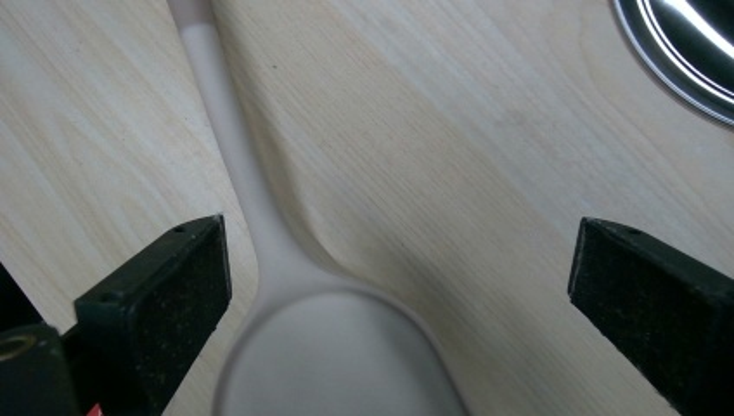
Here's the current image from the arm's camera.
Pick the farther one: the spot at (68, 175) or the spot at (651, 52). The spot at (68, 175).
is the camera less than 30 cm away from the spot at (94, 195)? Yes.
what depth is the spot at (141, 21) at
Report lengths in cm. Approx. 16.8 cm.
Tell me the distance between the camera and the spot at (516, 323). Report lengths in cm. Approx. 14.2 cm.
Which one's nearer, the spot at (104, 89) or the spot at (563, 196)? The spot at (563, 196).
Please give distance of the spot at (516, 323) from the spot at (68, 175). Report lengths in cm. Approx. 20.2 cm.
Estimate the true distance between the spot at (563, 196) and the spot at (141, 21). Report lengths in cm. Approx. 19.5 cm.
